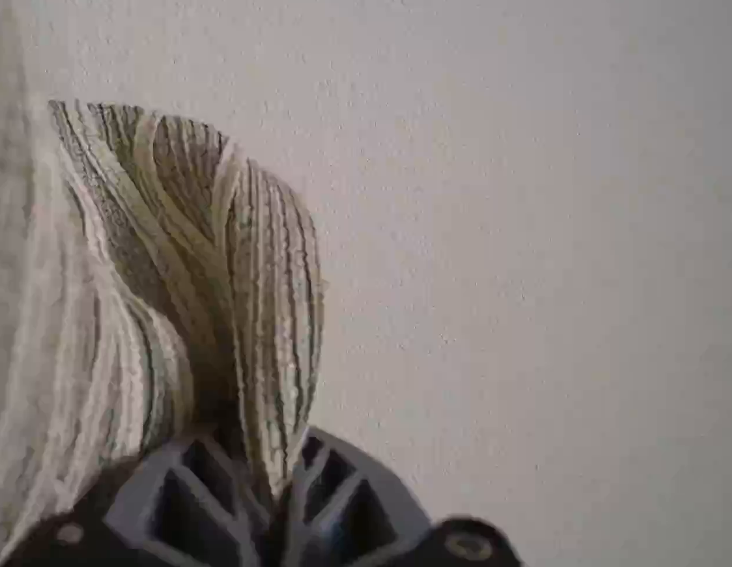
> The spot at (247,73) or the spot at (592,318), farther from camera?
the spot at (592,318)
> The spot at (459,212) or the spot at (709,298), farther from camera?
the spot at (709,298)
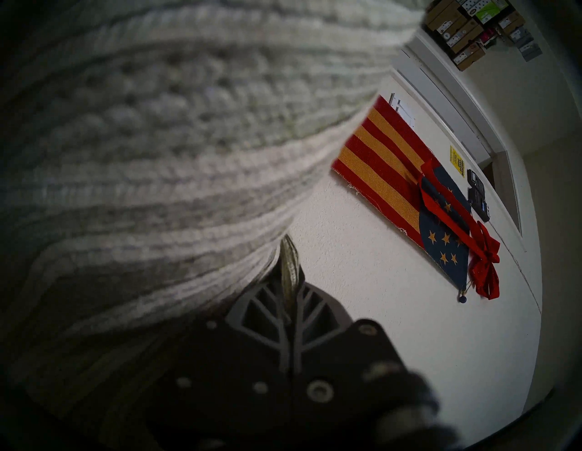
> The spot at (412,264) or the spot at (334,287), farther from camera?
the spot at (412,264)
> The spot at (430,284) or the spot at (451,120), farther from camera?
the spot at (451,120)
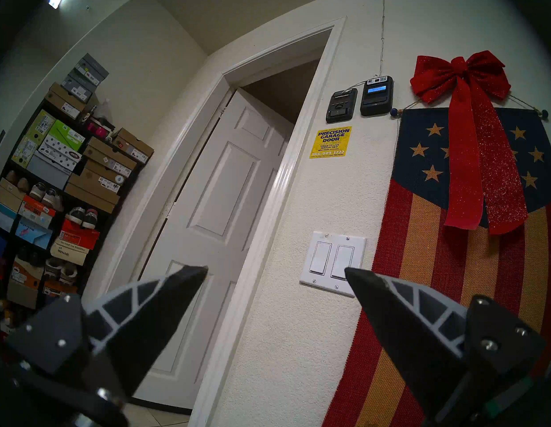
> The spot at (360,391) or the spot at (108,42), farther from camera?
the spot at (108,42)
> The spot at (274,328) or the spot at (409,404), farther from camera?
the spot at (274,328)
